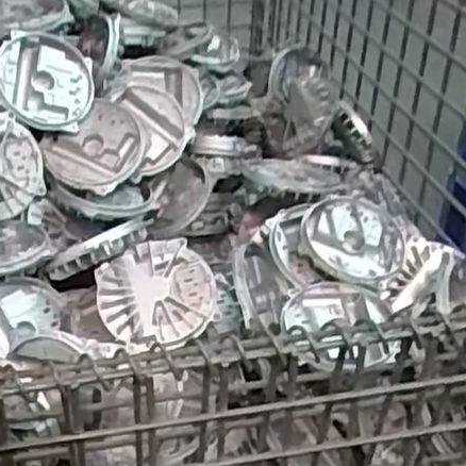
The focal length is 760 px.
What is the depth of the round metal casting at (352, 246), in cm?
76.4
